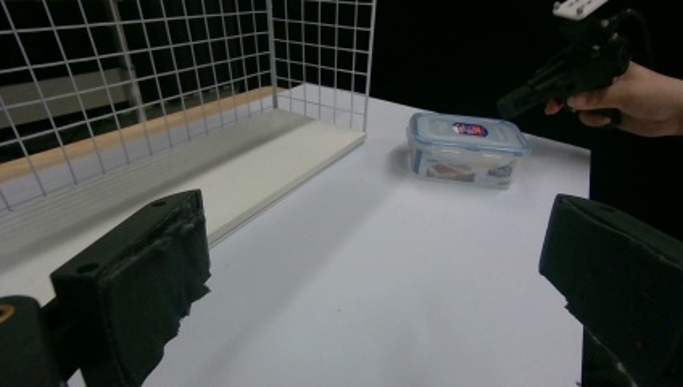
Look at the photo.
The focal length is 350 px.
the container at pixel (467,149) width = 4.6 inches.
